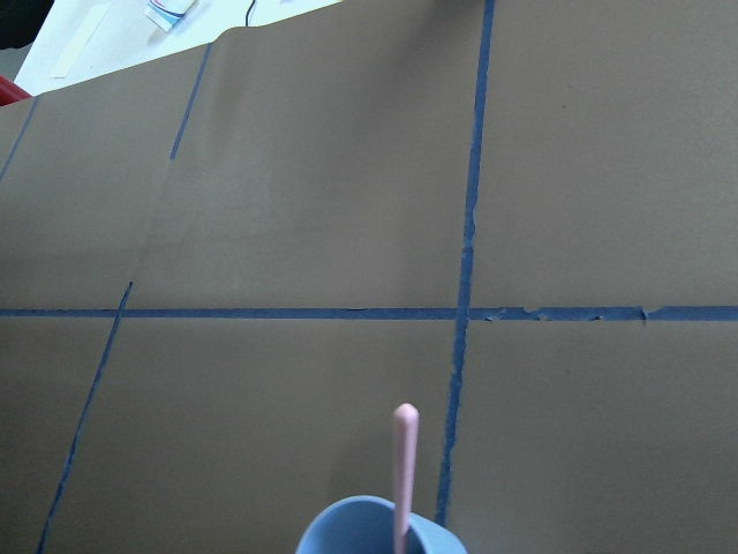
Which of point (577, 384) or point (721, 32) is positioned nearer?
point (577, 384)

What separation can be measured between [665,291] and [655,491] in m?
0.13

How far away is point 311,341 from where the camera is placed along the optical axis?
474mm

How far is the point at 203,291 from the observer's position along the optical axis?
0.56 meters

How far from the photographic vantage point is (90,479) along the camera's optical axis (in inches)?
20.71

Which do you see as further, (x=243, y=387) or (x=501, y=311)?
(x=243, y=387)

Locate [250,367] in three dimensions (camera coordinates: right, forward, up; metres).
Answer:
(-0.110, 0.492, -0.085)

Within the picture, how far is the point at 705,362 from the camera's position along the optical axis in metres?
0.34

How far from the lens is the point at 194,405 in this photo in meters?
0.50

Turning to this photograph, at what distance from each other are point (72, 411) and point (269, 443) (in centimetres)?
26.9

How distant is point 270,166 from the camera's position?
0.59m

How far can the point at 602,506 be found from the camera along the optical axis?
1.080 feet

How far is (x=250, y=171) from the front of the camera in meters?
0.60

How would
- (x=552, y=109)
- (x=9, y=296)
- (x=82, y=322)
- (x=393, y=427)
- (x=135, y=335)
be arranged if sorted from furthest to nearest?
1. (x=9, y=296)
2. (x=82, y=322)
3. (x=135, y=335)
4. (x=552, y=109)
5. (x=393, y=427)

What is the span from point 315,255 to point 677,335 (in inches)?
12.06

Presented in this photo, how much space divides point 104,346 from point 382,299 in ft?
1.12

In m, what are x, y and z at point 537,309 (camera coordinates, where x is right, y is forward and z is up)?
(0.124, 0.395, -0.026)

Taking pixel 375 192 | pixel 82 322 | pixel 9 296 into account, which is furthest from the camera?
pixel 9 296

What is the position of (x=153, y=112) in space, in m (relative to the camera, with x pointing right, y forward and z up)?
(-0.302, 0.742, 0.227)

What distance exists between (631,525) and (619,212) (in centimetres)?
21.4

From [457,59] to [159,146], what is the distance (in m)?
0.41

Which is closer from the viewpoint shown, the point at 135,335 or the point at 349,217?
the point at 349,217

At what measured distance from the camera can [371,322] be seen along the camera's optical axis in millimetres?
453
